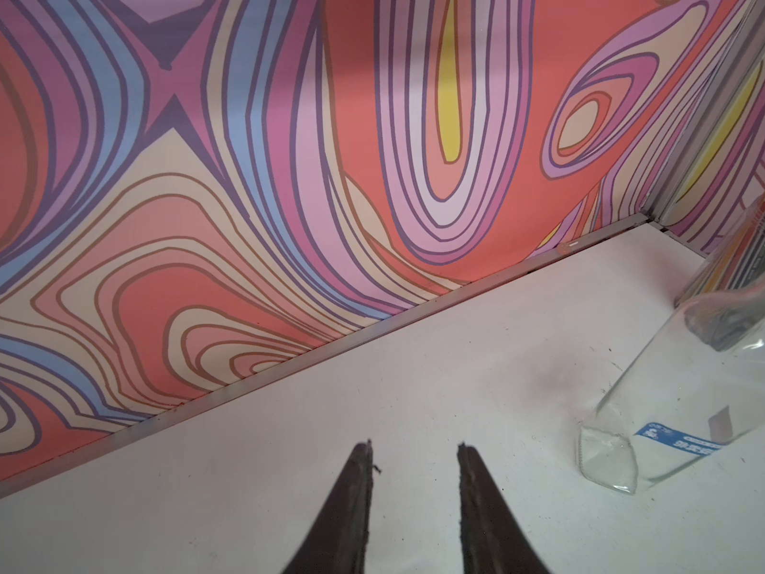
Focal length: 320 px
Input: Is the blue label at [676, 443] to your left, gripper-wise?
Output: no
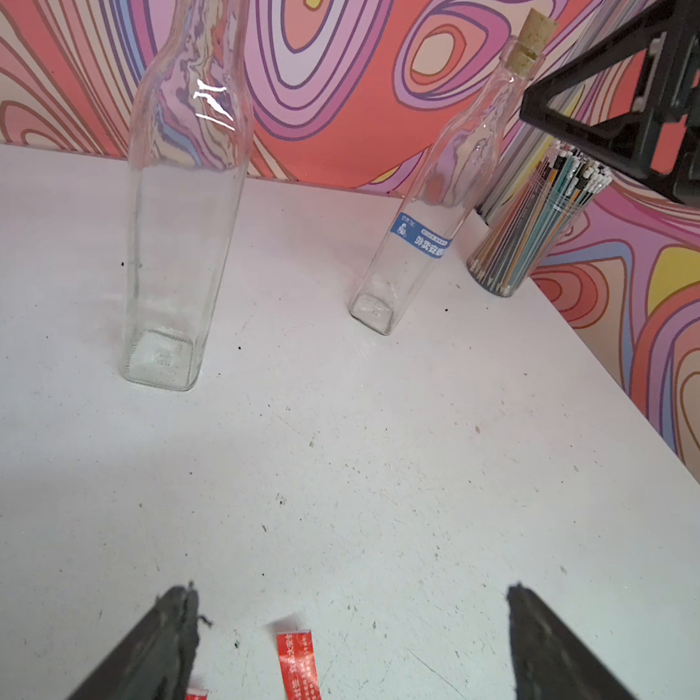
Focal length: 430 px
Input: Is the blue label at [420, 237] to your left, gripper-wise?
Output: no
